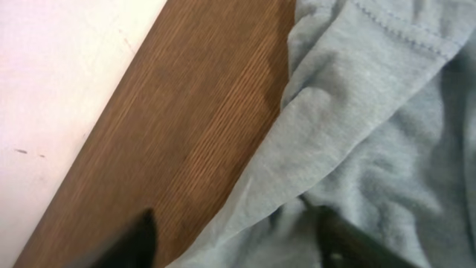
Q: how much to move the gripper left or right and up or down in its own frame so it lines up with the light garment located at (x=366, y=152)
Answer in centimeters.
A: Move 5.2 centimeters right and 2.3 centimeters up.
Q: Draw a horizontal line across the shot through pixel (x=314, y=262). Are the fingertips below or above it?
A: The fingertips appear above pixel (x=314, y=262) in the shot.
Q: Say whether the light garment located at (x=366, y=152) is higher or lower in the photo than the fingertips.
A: In the photo, the light garment located at (x=366, y=152) appears higher than the fingertips.
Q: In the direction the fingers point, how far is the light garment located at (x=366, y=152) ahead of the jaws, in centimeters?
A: Roughly 1.4 centimeters ahead of the tips.
